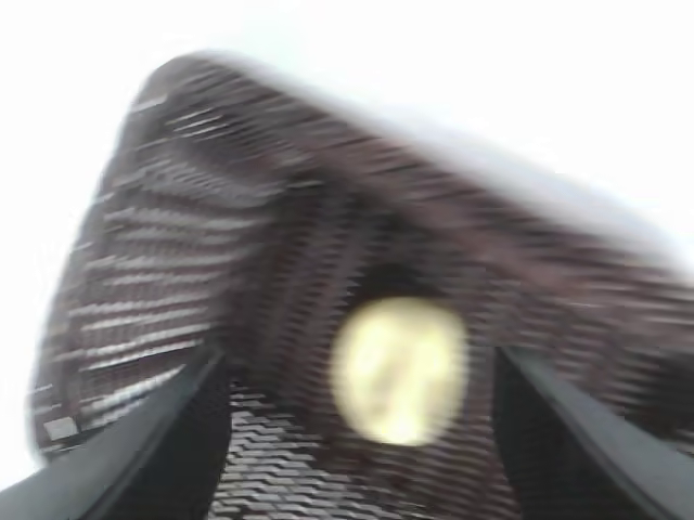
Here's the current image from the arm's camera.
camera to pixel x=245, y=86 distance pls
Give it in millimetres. ~185 millimetres
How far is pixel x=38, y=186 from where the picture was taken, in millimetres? ~377 millimetres
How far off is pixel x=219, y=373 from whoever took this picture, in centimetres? ~11.4 centimetres
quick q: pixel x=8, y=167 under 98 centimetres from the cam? yes
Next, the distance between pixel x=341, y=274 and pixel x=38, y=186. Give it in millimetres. ~244 millimetres
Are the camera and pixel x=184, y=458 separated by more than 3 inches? yes
